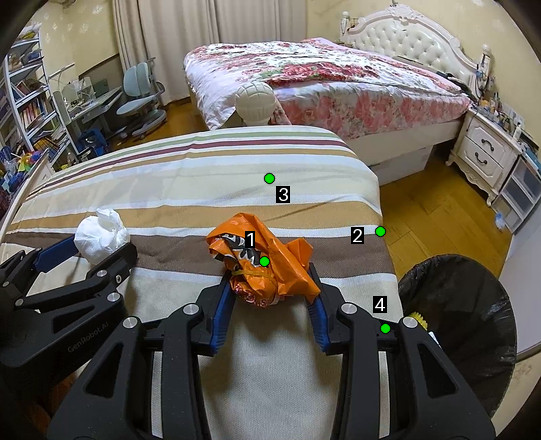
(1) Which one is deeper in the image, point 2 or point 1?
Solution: point 2
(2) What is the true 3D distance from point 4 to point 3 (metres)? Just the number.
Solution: 0.15
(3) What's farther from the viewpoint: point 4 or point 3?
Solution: point 3
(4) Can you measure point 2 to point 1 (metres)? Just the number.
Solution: 0.10
